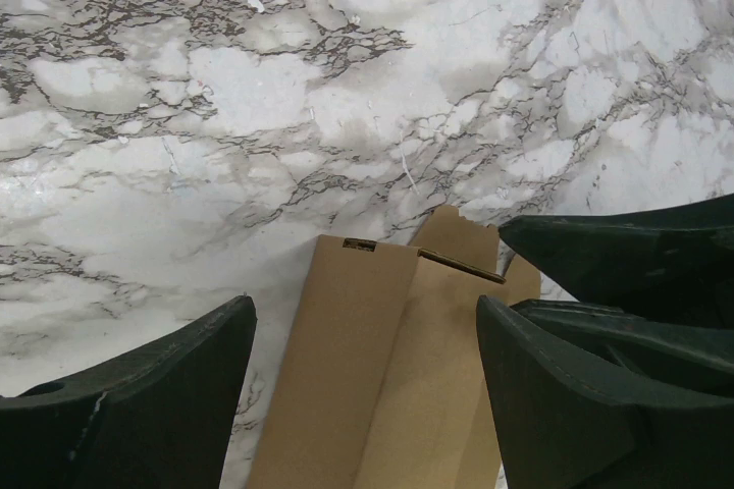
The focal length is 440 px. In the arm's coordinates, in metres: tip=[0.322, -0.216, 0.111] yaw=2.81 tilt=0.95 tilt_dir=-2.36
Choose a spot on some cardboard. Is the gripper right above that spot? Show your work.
Cardboard: pixel (379, 422)
Going straight down, the gripper lands at: (273, 277)
Error right in the image ≈ 0.008 m
Error up in the image ≈ -0.044 m
Image right, in the arm's axes = (cos(yaw), sin(yaw)) = (cos(2.81), sin(2.81)) = (-0.946, 0.326)
Image up, in the arm's axes = (-sin(yaw), cos(yaw)) = (-0.326, -0.946)
Move = error right × image right + error up × image up = 0.008 × (-0.946, 0.326) + (-0.044) × (-0.326, -0.946) = (0.007, 0.044) m
Target = tip + move = (0.322, -0.216) + (0.007, 0.044) = (0.329, -0.172) m
Distance to move = √(0.007² + 0.044²) = 0.045 m
Lined up (within 0.02 m)? 0.045 ≥ 0.02, so no
